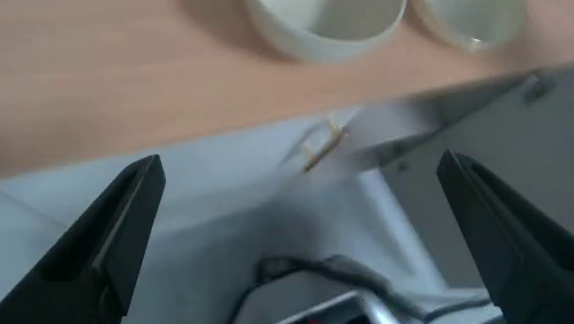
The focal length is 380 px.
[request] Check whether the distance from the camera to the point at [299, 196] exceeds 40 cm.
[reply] Yep.
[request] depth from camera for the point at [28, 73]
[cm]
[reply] 27 cm.
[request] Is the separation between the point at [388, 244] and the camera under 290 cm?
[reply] Yep.
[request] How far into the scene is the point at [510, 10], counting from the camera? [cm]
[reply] 45 cm.
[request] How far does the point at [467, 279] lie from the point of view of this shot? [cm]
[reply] 94 cm.
